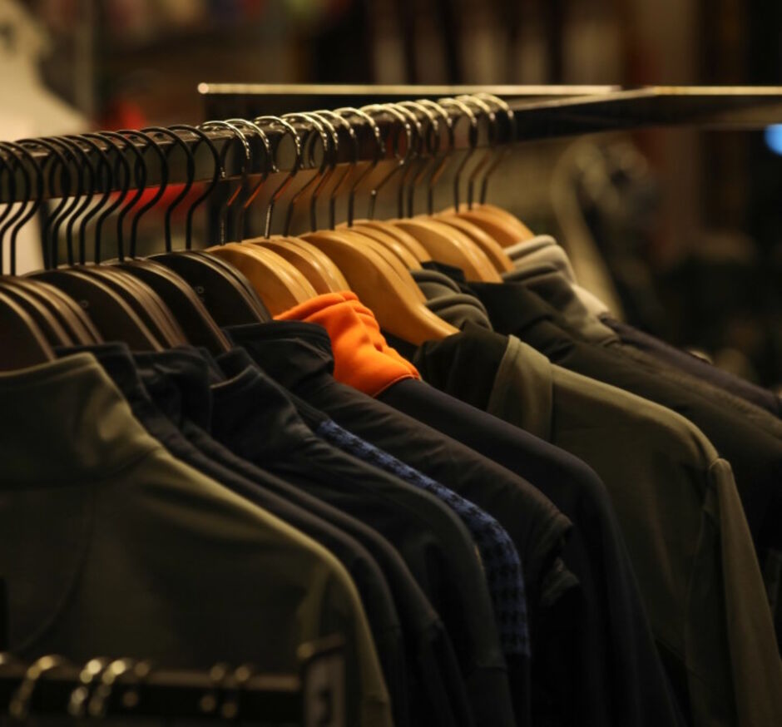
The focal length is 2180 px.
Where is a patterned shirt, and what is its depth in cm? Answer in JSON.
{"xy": [478, 529], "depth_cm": 175.7}
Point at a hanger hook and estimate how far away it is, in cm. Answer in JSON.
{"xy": [63, 195], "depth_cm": 193.1}
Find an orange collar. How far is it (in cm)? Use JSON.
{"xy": [353, 342], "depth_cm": 192.0}
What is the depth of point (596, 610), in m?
1.883
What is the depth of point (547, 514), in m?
1.796
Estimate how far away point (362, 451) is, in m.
1.771
